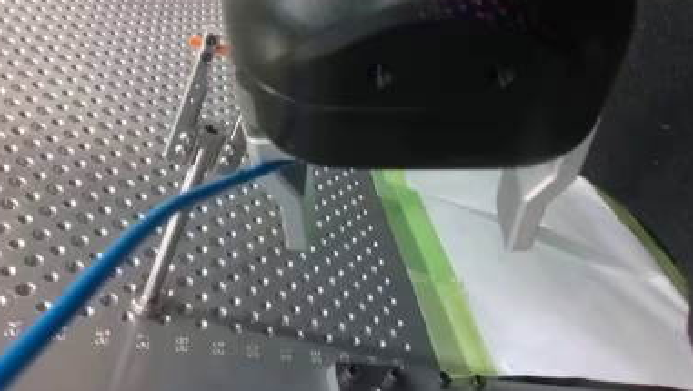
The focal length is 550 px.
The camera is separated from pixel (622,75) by 77.3 cm.
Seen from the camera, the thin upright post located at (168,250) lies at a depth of 28.6 cm.
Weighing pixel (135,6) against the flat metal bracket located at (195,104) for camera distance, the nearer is the flat metal bracket located at (195,104).
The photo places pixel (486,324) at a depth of 43.4 cm.
